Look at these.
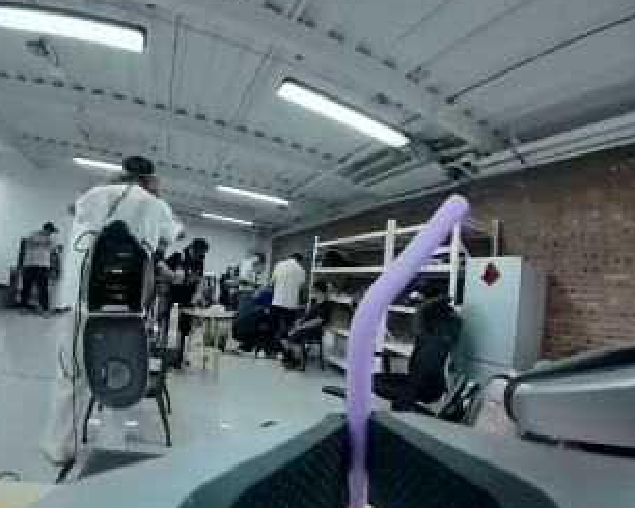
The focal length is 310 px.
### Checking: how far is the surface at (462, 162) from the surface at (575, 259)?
About 1.43 meters.

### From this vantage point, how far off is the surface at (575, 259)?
About 2.13 meters.

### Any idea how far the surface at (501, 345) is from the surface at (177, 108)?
About 3.93 meters.

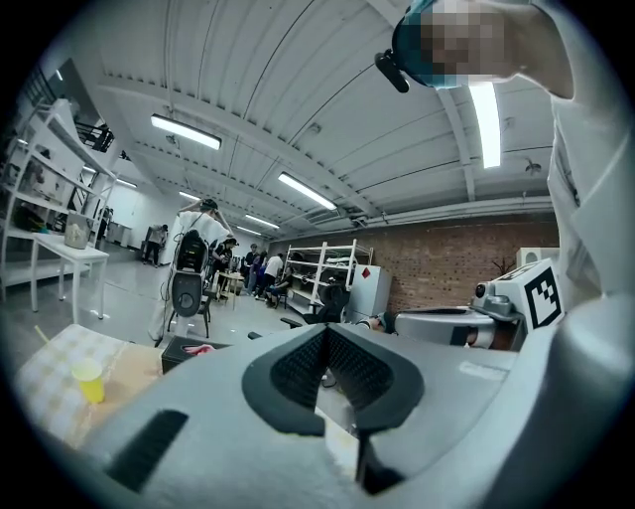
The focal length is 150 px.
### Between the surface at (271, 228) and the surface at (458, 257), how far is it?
About 5.09 meters.

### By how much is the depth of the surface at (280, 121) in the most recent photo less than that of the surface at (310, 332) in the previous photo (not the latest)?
2.34 meters.

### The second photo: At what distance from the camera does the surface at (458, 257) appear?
About 1.89 meters.

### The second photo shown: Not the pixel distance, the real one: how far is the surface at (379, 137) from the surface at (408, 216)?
About 1.46 meters.

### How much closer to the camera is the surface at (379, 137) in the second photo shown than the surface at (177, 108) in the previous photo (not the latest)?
1.71 meters.

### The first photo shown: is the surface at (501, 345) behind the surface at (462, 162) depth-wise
No.

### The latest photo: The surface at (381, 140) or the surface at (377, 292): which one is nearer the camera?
The surface at (381, 140).

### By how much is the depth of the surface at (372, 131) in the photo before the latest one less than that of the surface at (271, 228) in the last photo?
2.48 meters.

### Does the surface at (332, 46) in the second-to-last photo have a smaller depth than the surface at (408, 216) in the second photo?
Yes.

